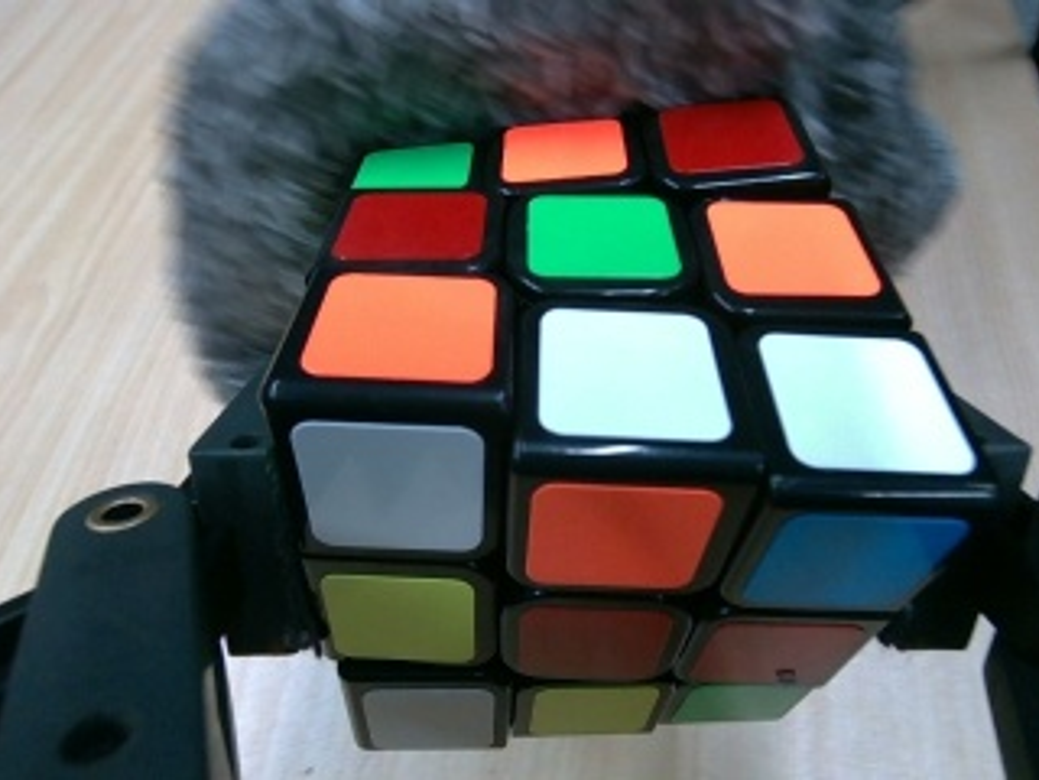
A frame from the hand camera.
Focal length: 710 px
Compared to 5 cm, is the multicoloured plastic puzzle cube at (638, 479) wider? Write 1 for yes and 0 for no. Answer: 1
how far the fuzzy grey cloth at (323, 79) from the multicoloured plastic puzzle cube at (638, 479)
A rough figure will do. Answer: 7 cm
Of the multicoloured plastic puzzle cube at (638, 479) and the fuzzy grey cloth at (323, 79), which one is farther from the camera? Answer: The fuzzy grey cloth
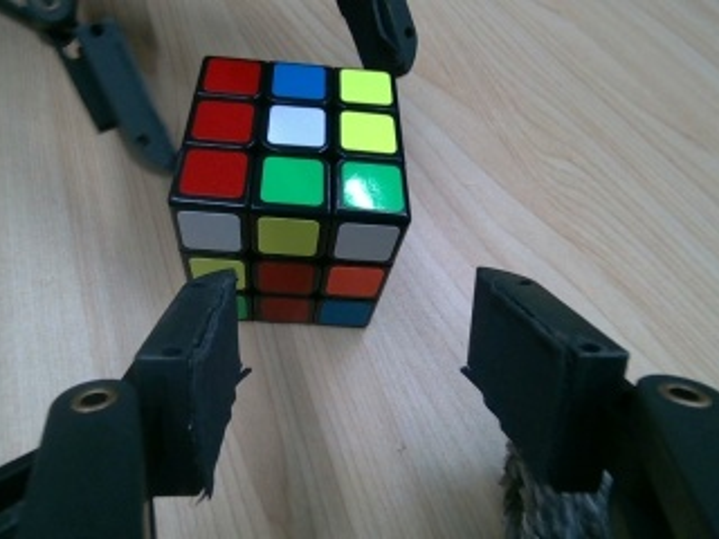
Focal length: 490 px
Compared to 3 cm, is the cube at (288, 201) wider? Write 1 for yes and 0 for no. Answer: 1
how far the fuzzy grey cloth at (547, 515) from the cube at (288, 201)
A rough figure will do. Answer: 8 cm
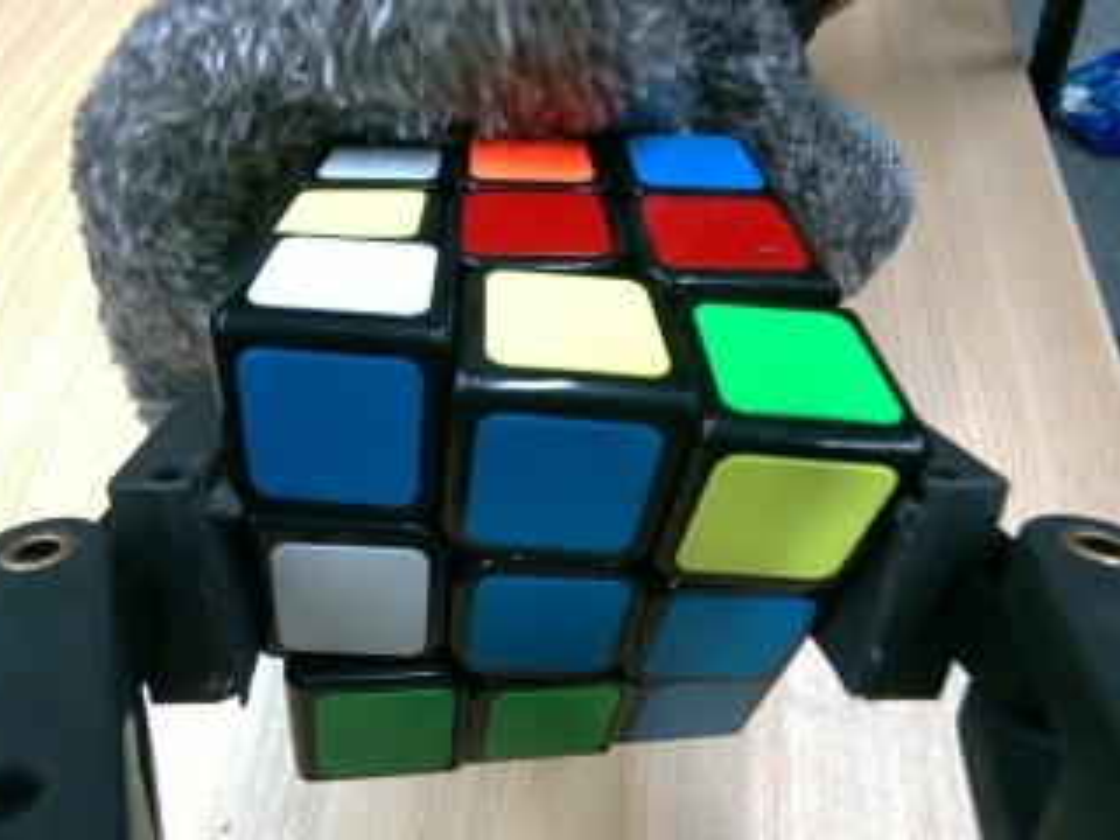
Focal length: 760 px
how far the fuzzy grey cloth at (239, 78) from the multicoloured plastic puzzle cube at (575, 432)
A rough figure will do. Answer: 7 cm
